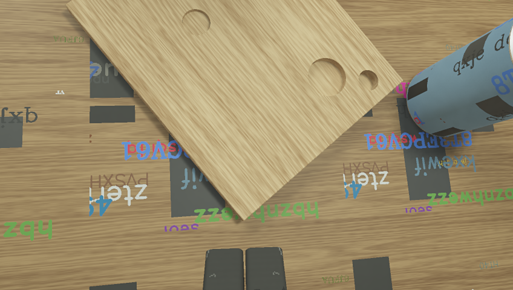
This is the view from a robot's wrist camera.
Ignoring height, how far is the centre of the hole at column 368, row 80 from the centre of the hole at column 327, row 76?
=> 0.038 m
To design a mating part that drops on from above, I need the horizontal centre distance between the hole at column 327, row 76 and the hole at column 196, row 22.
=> 0.119 m
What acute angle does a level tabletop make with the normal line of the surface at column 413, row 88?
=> 0°
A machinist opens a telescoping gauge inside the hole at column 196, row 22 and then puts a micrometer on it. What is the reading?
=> 0.023 m
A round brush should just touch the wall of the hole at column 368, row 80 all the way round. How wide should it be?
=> 0.019 m
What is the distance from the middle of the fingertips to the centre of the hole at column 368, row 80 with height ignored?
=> 0.187 m
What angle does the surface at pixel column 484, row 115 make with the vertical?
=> 0°
